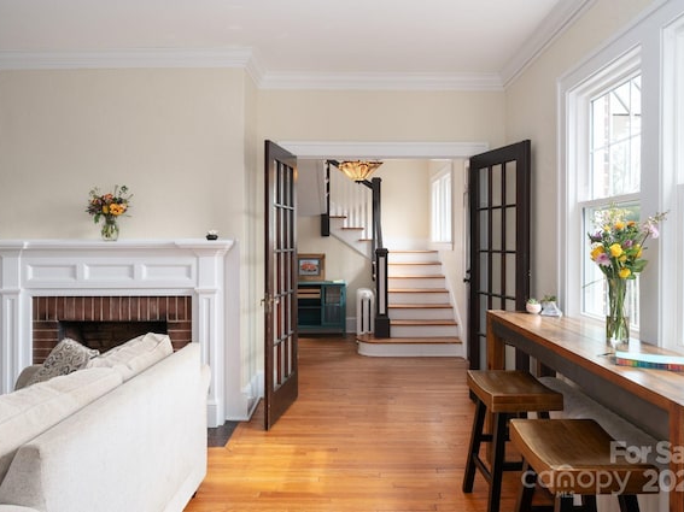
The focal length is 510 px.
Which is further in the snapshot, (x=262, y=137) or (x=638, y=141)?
(x=262, y=137)

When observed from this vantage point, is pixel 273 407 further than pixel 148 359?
Yes

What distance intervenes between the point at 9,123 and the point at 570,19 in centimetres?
413

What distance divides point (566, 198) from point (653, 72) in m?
1.08

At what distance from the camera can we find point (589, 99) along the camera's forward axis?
3.22m

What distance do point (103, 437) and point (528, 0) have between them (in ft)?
10.6

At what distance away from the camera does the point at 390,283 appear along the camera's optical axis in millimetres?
7206

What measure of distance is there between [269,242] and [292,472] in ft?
5.19

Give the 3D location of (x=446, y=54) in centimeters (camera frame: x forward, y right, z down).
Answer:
(400, 82, -158)

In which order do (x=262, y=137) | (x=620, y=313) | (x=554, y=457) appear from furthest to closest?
(x=262, y=137) → (x=620, y=313) → (x=554, y=457)

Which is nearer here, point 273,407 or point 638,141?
point 638,141

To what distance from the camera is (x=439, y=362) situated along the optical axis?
5755 millimetres

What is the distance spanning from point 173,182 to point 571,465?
133 inches

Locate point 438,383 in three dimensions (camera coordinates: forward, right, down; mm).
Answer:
(4863, 920, 1218)

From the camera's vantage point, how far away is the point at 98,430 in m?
1.59

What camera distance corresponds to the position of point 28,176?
4033 mm

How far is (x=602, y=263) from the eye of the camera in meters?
2.31

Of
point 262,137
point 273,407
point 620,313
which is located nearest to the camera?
point 620,313

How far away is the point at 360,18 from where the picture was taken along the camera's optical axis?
336 cm

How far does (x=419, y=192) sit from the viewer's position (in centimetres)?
837

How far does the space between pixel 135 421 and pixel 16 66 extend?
11.4 ft

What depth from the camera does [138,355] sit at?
7.58 ft

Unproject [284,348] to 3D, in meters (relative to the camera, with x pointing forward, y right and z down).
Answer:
(4.21, -0.47, 0.76)
